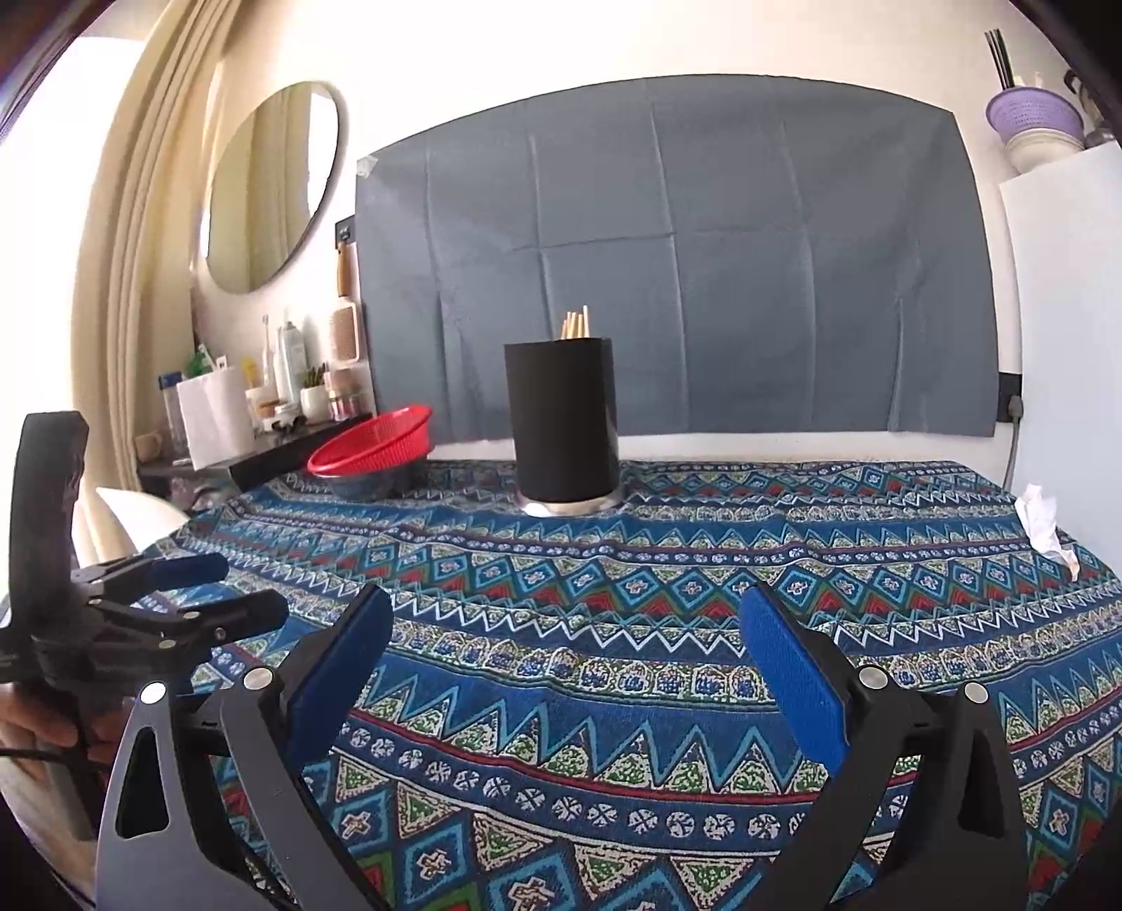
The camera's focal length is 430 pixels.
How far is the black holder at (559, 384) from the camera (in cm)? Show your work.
Real size ≈ 15.4 cm
Edges: (557, 341), (571, 504)
Size in pixels = √((571 − 557)² + (504 − 341)²) = 164 px
Distance = focal length × real size ÷ size in pixels = 430 × 15.4 ÷ 164 = 40.4 cm
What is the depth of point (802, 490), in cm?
40.1
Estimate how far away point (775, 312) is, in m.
0.552
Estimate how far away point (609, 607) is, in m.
0.260
